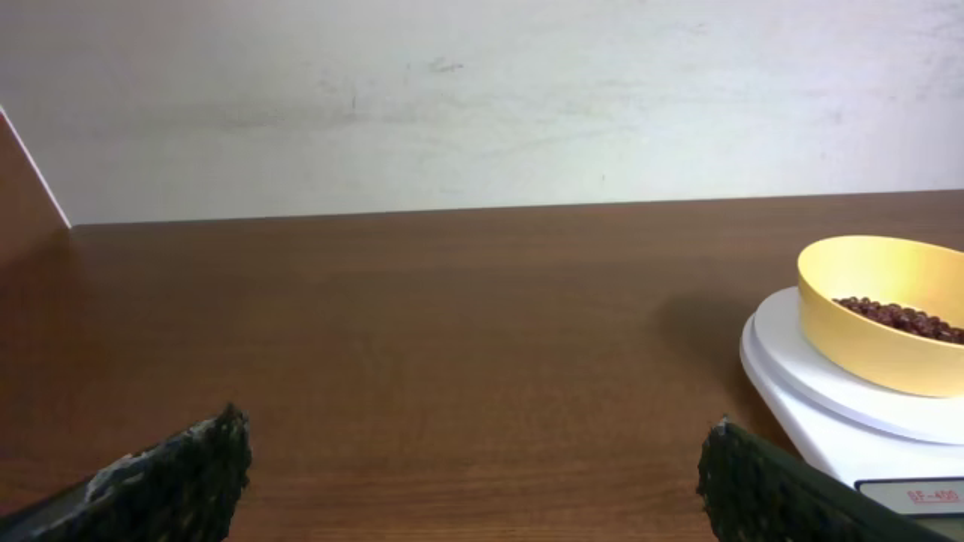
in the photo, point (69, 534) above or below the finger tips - Below.
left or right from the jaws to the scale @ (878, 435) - Right.
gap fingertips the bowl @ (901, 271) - 15 in.
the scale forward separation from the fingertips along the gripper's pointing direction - 5 in.
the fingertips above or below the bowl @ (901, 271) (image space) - Below.
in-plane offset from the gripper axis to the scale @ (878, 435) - Right 9 in / down 5 in.
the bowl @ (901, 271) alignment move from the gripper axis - Right 11 in / down 3 in.
